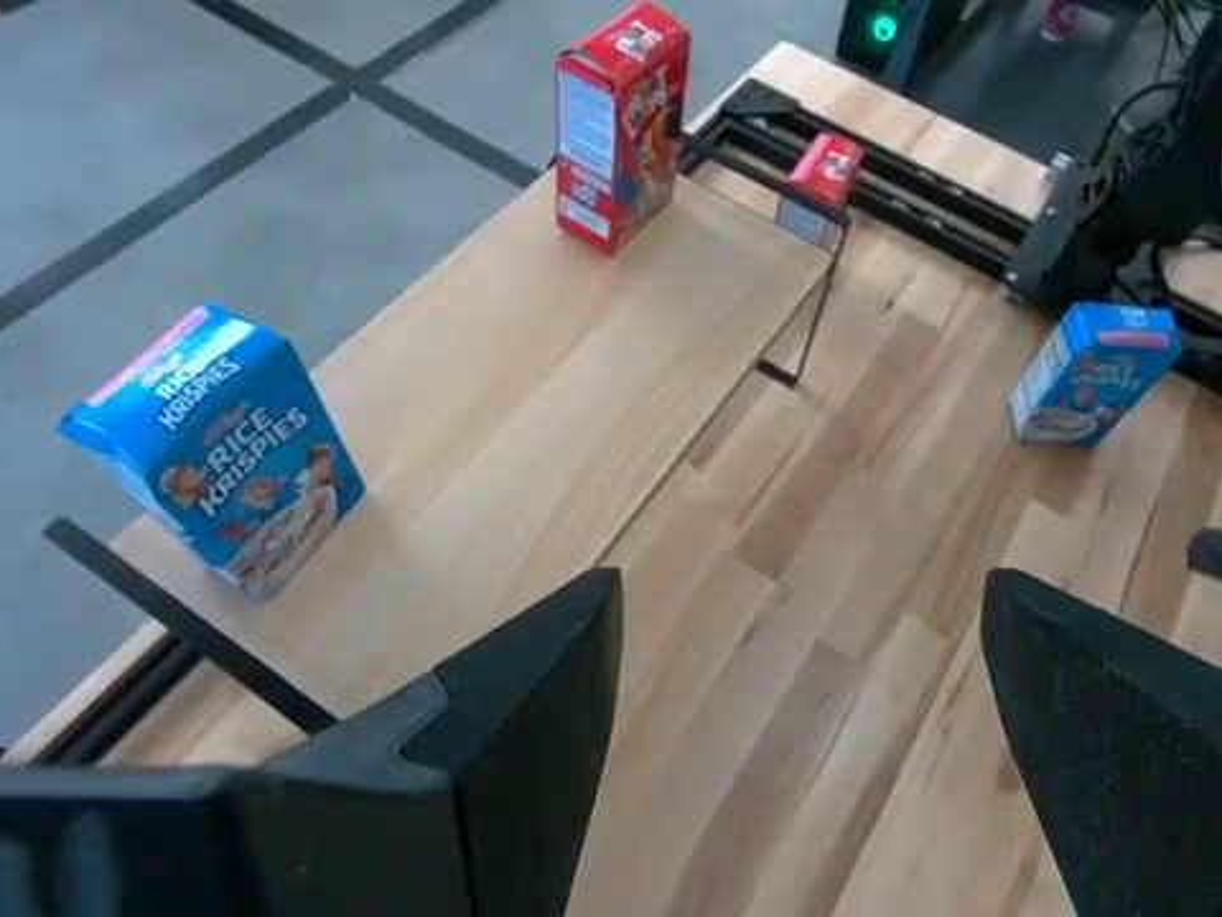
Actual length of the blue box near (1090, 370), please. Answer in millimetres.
About 139 millimetres.

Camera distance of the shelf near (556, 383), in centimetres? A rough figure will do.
Maybe 47 centimetres.

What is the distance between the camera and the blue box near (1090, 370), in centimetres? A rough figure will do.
60 centimetres, roughly.

